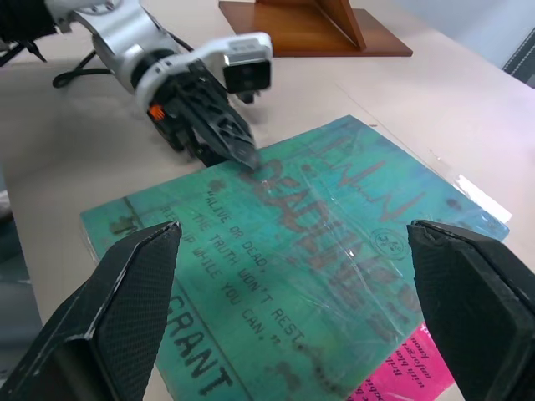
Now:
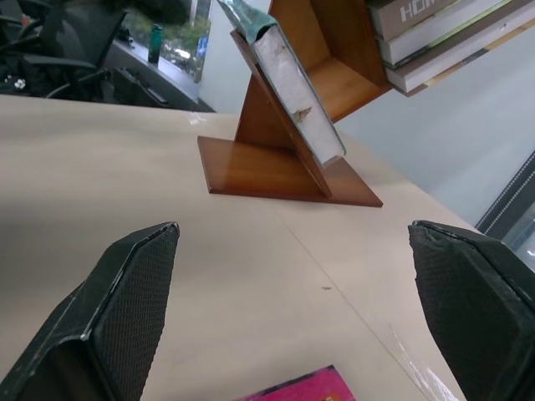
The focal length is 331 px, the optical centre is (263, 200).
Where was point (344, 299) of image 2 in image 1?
[390, 135]
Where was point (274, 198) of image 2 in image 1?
[309, 56]
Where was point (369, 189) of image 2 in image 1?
[398, 39]
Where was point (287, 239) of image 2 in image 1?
[330, 90]
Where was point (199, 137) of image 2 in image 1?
[220, 2]
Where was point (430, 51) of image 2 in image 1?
out of view
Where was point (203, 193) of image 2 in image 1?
hidden
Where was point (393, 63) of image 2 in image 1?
out of view
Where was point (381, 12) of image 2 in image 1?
out of view
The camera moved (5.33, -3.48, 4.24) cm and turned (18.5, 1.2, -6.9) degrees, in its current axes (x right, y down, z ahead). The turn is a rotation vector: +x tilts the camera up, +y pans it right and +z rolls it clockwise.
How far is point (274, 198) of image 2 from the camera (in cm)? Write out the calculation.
Match in image 1: (309, 56)
Lens distortion: small
With the camera's turn undone = (309, 56) rotated by (-18.5, -1.2, 6.9) degrees = (308, 176)
Shift in x = 308 - 274 = 34 px
Pixels from centre = 308 - 263 = 45 px
Depth = (focal length * move right - pixels from centre * move ahead) / shift = (331 * 5.33 - 45 * 4.24) / 34 = (1764.23 - 190.8) / 34 = 1573.43 / 34 = 46.3 cm
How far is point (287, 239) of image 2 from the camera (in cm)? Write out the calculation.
Match in image 1: (330, 90)
Lens distortion: small
With the camera's turn undone = (330, 90) rotated by (-18.5, -1.2, 6.9) degrees = (326, 208)
Shift in x = 326 - 287 = 39 px
Pixels from centre = 326 - 263 = 63 px
Depth = (focal length * move right - pixels from centre * move ahead) / shift = (331 * 5.33 - 63 * 4.24) / 39 = (1764.23 - 267.12) / 39 = 1497.11 / 39 = 38.4 cm
